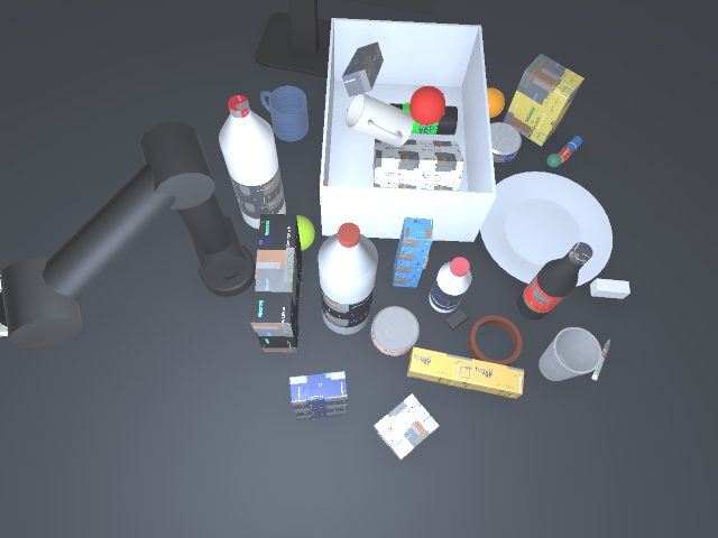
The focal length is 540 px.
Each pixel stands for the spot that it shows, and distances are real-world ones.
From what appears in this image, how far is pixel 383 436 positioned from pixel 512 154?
63.4 cm

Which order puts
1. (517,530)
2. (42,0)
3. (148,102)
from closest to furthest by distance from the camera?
1. (517,530)
2. (148,102)
3. (42,0)

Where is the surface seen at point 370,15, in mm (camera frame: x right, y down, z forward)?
(29, -621, 1323)

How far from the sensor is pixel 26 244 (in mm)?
1038

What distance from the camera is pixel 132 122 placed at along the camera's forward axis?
1.165m

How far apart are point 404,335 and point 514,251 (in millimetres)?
293

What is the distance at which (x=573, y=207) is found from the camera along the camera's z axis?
110.6 centimetres

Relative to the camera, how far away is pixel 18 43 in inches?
49.09

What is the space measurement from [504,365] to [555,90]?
54.0 centimetres

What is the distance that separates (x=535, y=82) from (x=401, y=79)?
0.301 meters

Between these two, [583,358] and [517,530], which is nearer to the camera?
[517,530]

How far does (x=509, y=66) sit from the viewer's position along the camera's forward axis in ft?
4.165

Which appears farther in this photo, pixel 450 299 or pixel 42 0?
pixel 42 0

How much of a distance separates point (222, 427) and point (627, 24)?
52.06 inches

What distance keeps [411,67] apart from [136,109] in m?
0.606

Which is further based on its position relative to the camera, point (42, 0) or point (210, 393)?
point (42, 0)

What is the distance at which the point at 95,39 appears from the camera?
125.9 cm

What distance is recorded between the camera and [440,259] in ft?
3.464

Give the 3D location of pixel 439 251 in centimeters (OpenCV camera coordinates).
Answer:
(15.7, -3.4, 106.3)

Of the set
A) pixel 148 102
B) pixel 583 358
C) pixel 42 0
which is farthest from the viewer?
pixel 42 0

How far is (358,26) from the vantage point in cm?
108.9

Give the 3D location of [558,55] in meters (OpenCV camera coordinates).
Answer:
(0.474, -0.509, 1.290)

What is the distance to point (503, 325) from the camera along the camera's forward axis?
39.17 inches
